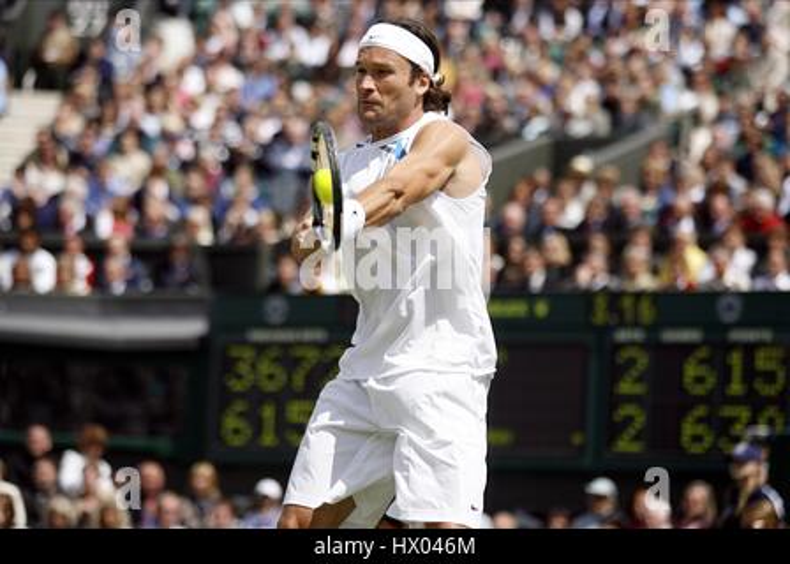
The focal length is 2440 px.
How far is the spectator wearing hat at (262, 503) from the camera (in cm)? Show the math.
Opposite edges: (273, 478), (257, 528)
Actual span ≈ 33.5 cm
Apparent span = √((273 − 257)² + (528 − 478)²) = 52 px
Depth = focal length × actual span ÷ apparent span = 2440 × 33.5 ÷ 52 = 1571.9 cm
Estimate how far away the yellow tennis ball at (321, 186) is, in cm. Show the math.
Opposite edges: (322, 168), (323, 204)
Actual span ≈ 11.6 cm
Apparent span = √((323 − 322)² + (204 − 168)²) = 36 px
Depth = focal length × actual span ÷ apparent span = 2440 × 11.6 ÷ 36 = 786.2 cm
